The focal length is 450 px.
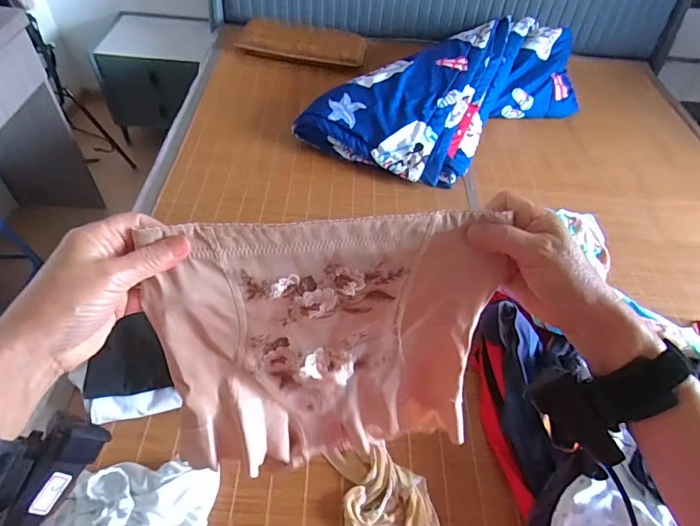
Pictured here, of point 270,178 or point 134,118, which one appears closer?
point 270,178

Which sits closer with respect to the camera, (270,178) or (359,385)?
(359,385)

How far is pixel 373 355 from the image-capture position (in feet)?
1.442

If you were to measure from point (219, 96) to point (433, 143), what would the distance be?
2.612 ft

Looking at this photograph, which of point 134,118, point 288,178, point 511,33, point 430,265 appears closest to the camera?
point 430,265

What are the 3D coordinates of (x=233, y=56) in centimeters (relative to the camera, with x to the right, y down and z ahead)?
(-45.1, -79.5, 170.0)

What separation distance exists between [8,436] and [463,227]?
0.326m

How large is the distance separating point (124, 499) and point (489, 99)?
1.493 metres

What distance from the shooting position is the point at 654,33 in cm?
208.7

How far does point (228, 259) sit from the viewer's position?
12.82 inches

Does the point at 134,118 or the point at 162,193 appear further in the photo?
the point at 134,118

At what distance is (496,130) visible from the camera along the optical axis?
1645 millimetres

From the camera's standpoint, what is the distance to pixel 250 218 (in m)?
1.194

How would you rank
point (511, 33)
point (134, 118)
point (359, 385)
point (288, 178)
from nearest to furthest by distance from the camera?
point (359, 385) → point (288, 178) → point (511, 33) → point (134, 118)

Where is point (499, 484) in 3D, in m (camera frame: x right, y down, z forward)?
(0.269, 0.398, 0.810)

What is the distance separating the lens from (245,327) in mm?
368

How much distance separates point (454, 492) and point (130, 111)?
83.30 inches

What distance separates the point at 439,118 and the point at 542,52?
25.60 inches

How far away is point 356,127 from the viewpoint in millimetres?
1336

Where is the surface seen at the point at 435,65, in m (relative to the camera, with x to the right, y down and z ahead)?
(0.283, -0.657, 1.486)

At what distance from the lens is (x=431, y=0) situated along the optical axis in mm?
1913

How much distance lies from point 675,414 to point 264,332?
30.8 cm

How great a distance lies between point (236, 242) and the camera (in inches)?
12.61
